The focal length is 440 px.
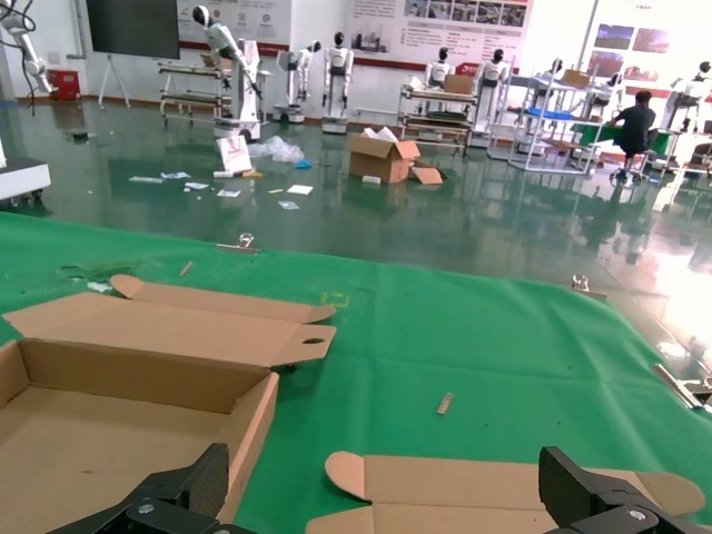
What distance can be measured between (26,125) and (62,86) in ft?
3.81

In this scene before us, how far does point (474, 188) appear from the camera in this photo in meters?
4.34

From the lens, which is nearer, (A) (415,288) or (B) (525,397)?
(B) (525,397)

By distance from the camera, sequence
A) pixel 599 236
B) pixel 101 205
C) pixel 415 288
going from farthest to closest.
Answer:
pixel 599 236
pixel 101 205
pixel 415 288

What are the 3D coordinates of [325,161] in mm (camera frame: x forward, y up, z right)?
(4689, 1162, -354)

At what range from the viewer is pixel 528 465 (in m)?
0.38

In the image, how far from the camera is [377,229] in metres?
3.22

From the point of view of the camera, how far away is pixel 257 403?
1.153 feet

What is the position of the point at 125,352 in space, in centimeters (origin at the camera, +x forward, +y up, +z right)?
(39.5, -7.5, -21.3)

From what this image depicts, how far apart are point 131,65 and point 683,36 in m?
6.65

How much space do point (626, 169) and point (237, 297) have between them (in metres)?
5.59

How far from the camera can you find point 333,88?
18.268 ft

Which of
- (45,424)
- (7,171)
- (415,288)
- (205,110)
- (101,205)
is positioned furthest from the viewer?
(205,110)

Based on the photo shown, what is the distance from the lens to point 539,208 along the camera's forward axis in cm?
402.2

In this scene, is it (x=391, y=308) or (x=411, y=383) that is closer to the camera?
(x=411, y=383)

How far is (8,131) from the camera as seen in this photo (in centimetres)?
446.1

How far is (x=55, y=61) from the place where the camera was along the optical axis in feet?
17.96

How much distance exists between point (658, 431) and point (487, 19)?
5.82 metres

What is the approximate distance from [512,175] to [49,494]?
5188 millimetres

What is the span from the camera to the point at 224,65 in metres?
4.94

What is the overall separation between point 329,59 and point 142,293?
548.0cm

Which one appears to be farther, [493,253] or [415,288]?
[493,253]

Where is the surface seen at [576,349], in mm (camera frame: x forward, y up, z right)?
(557, -103, 281)
